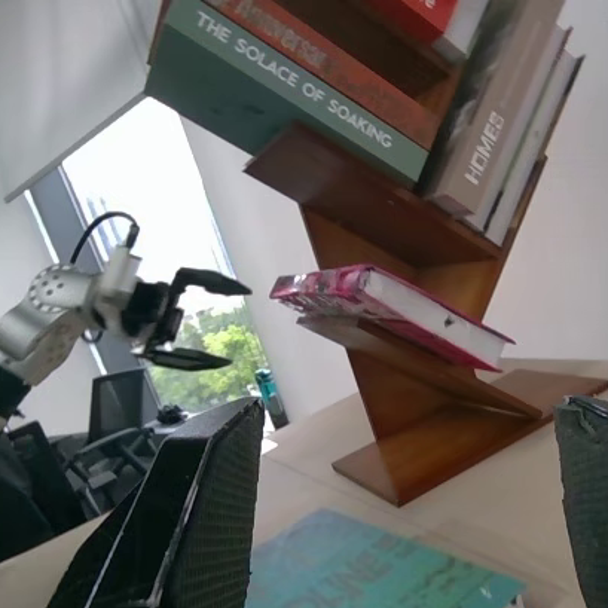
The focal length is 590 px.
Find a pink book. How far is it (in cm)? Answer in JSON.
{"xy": [354, 290], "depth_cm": 43.2}
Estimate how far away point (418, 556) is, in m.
0.400
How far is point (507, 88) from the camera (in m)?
0.526
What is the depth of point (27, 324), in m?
0.516
